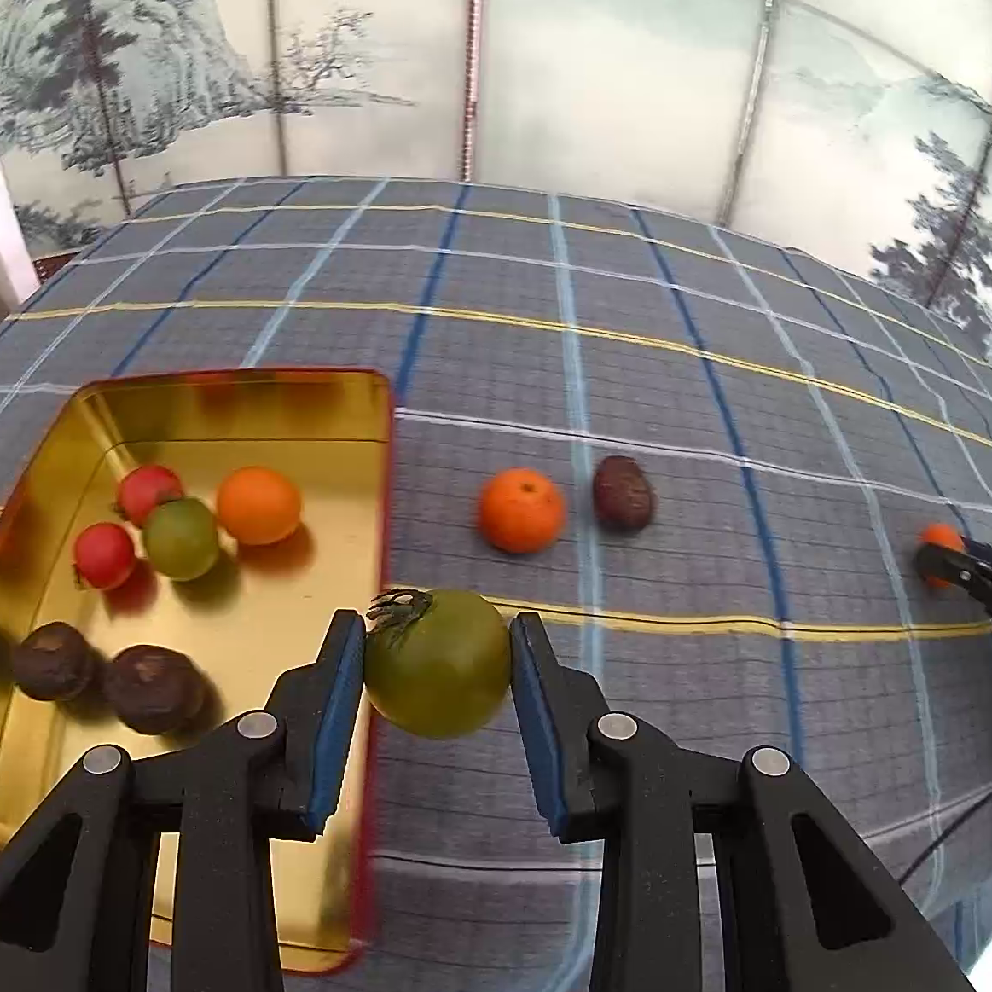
Could you tell me whether the orange fruit at (519, 501) would fit into a gap 0.7 inches wide?
(A) No
(B) Yes
A
Compare the depth of the green fruit at (438, 656) and the dark brown fruit at (623, 498). Which is farther?
(A) the green fruit
(B) the dark brown fruit
B
How distant is the green fruit at (438, 656) from the dark brown fruit at (623, 498)?
(A) 1.9 inches
(B) 3.4 inches
(C) 1.1 inches
(D) 5.9 inches
D
Need depth of the orange fruit at (519, 501) from the camera.
(A) 4.8 inches
(B) 8.6 inches
(C) 15.2 inches
B
